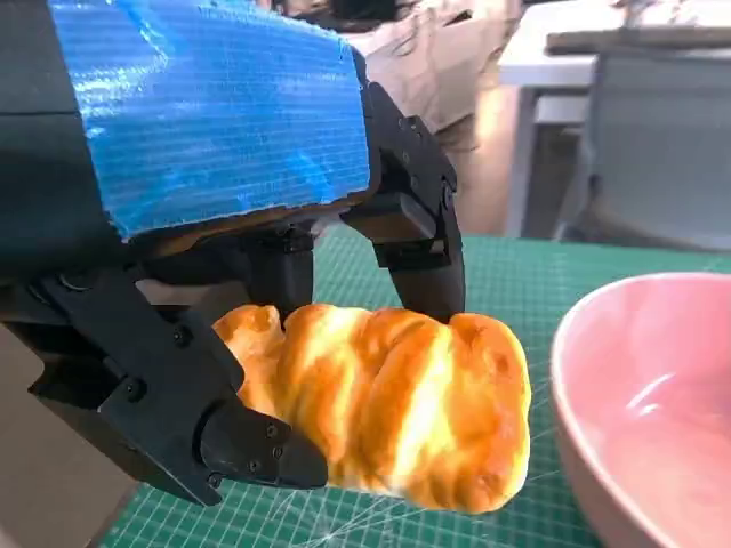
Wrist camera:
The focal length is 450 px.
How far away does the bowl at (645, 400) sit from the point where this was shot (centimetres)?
27.4 centimetres
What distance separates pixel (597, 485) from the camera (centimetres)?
16.4 centimetres
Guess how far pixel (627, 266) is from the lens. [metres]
0.434 metres
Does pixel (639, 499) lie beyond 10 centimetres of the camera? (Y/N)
Y
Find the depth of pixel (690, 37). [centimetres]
100.1 centimetres
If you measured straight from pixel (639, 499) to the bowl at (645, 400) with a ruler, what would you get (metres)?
0.061 metres
